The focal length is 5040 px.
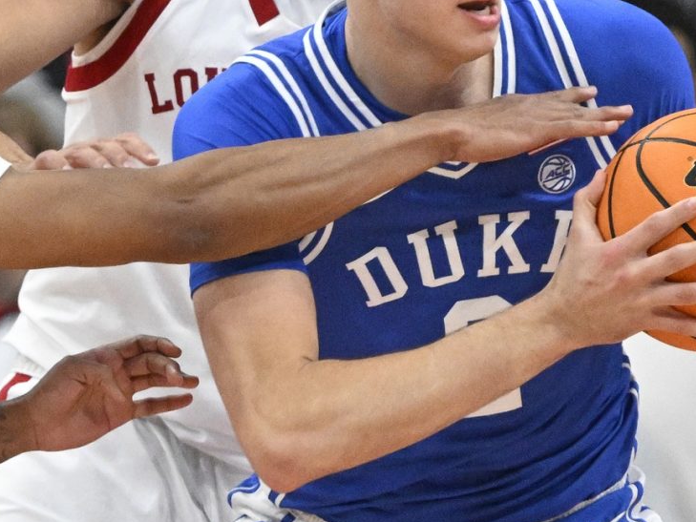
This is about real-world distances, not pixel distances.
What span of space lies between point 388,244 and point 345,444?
76 centimetres

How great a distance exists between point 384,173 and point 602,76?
2.70 ft

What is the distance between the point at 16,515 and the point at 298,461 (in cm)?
196

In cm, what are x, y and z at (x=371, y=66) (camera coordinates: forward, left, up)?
(902, -4, 35)

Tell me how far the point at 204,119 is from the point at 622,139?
2.45ft

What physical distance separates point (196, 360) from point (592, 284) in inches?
94.7

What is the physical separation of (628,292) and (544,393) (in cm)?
114

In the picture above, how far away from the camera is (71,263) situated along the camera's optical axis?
8115 mm

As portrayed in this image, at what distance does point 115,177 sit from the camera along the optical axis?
813cm

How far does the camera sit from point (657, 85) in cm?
901

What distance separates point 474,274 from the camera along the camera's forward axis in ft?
29.4

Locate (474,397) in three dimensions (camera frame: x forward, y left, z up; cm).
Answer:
(809, -20, -22)

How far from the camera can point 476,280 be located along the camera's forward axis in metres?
8.96

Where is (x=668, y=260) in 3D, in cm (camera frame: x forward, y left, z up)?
(792, -50, 0)

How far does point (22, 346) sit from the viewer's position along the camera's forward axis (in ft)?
35.0

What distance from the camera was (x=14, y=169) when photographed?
818 centimetres

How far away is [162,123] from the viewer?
10.3m

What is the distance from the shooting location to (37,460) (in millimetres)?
10287
